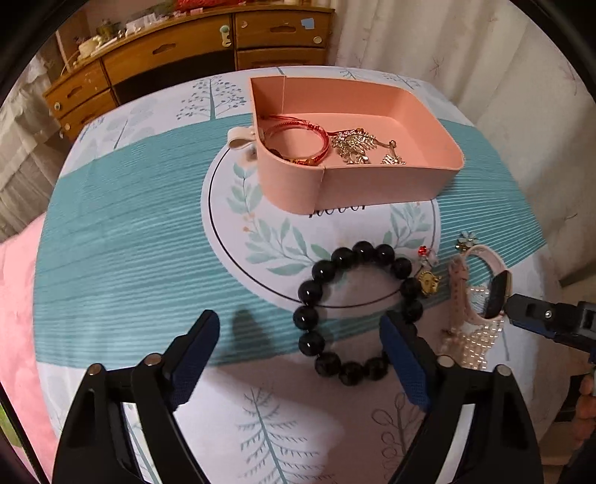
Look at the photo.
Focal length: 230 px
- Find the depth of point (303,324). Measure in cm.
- The z-distance from the camera to point (303,324) is 12.6 cm.
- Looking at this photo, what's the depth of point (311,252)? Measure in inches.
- The camera sees point (311,252) at a depth of 6.1 in.
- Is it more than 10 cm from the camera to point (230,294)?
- yep
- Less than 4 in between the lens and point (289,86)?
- nope
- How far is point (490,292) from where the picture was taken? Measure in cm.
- From the lens, point (490,292) is about 15.2 cm away.
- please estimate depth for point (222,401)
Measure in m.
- From the viewpoint of this photo, point (222,401) is 0.113 m away.
